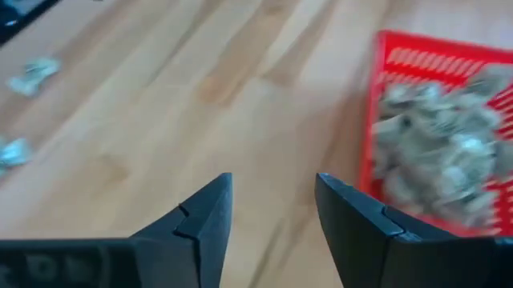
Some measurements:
Prompt: For alignment with the red latticed basket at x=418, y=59, how should the TCP move sideways and vertically in the tool frame (centimeters)?
Response: right 12.8, up 4.5

Prompt: What advance is still needed to bring the fingertips level with the red latticed basket (centimeters)?
Response: 13.6

